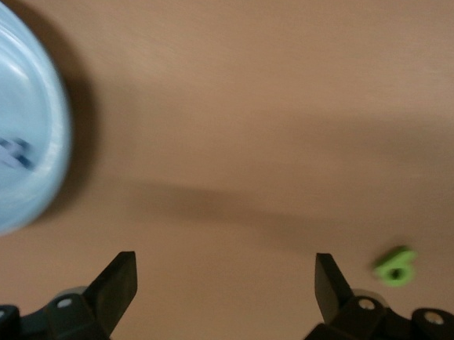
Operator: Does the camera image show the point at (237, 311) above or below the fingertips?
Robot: The point at (237, 311) appears below the fingertips in the camera image.
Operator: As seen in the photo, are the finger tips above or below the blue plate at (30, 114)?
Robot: The finger tips appear below the blue plate at (30, 114) in the photo.
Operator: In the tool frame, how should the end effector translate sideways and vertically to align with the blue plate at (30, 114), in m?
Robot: You'd move 0.16 m to the left and 0.09 m up.
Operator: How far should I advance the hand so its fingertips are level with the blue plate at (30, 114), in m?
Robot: Around 0.09 m forward.
